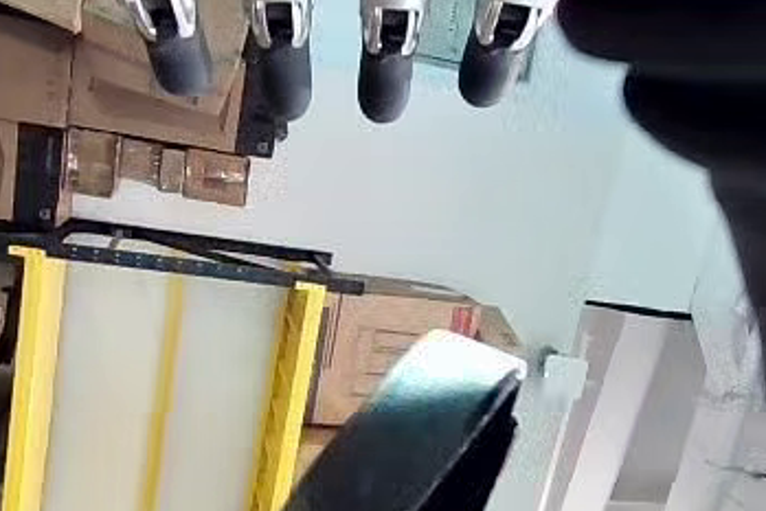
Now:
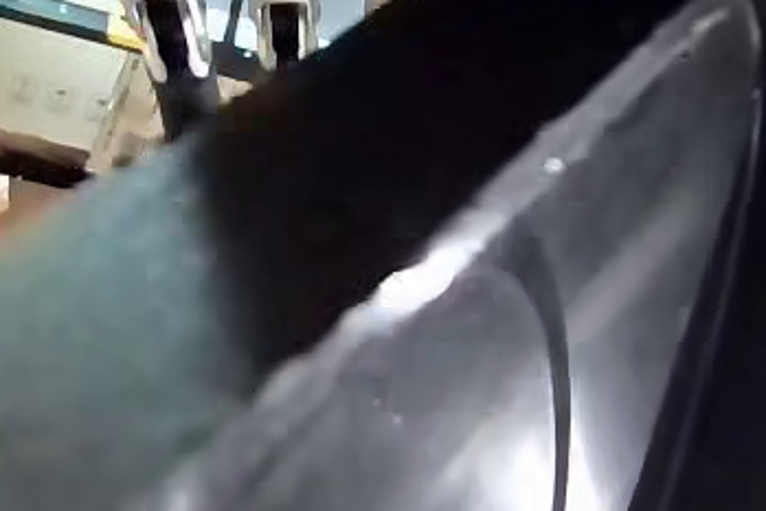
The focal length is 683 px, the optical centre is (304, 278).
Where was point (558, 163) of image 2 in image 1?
moved
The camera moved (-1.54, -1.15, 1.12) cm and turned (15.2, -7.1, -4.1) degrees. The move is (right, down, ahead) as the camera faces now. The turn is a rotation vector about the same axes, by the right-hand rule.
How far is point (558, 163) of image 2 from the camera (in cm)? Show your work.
In image 1: it moved, so can't triangulate
Depth ≈ 8.2 cm
